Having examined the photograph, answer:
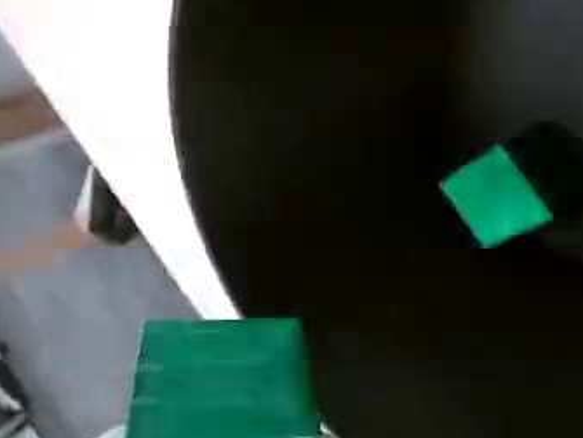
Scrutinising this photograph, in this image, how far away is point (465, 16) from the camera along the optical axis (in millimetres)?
186

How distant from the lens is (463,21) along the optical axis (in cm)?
18.7

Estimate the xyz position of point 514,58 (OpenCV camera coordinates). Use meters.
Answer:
(0.059, -0.044, 0.187)

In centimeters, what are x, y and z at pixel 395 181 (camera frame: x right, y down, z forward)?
(3.0, -1.1, 19.2)

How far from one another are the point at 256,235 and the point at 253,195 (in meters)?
0.011

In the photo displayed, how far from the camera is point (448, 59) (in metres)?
0.192

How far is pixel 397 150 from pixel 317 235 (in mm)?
38

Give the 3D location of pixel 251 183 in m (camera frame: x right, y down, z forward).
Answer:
(-0.010, -0.010, 0.163)

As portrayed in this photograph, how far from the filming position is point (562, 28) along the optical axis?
0.585ft

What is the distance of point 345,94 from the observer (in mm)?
176

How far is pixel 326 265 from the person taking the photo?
0.176 m

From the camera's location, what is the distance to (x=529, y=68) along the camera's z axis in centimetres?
18.6

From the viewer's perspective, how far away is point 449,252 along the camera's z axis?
0.639 ft

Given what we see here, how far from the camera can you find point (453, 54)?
0.191 m
